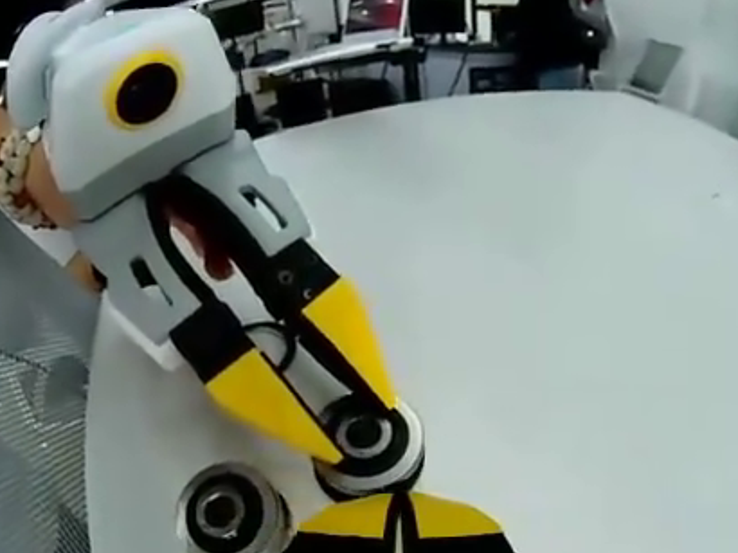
Query: depth of the point at (148,222)
Use metres. Number only.
Result: 0.12
Query: What's the distance from my viewpoint to the point at (708,175), in metres? Number only.
Result: 0.30
Query: At what distance from the camera does the point at (310,26) appear, in metres? Number only.
Result: 3.62
Query: So how far away from us is the point at (89,397) in this picture, in metres? Number only.
Result: 0.17
Query: Estimate the camera's range to the point at (656,170). Use metres. Number only.
Result: 0.31
Query: Estimate the distance from the camera to the point at (420,431). Use metres. Number only.
Result: 0.13
Query: Estimate the camera's range to the point at (238,476). Use metres. Number only.
Result: 0.11
Query: how far the point at (89,397) from the point at (420,431)
Use metres. Number only.
Result: 0.19
